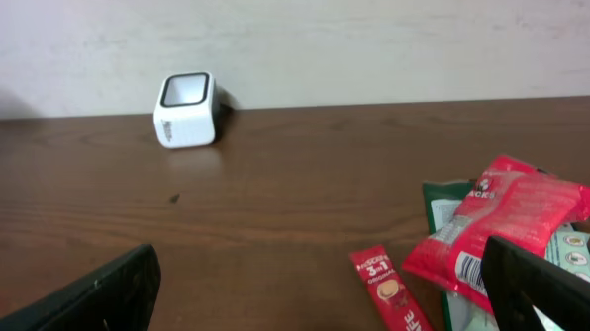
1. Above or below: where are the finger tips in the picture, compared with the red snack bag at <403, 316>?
Above.
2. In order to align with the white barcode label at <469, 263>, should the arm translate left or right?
Right.
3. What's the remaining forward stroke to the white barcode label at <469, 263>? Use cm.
About 10.5 cm.
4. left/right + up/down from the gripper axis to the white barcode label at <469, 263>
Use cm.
Right by 11.2 cm, down by 9.7 cm.
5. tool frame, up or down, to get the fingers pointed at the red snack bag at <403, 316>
Down.
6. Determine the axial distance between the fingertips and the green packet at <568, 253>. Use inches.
About 4.6 in.
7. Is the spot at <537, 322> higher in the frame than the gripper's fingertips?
No.
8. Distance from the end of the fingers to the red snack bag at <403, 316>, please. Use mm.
About 182 mm.
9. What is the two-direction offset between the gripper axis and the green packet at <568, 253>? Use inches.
Right by 7.6 in, down by 3.9 in.
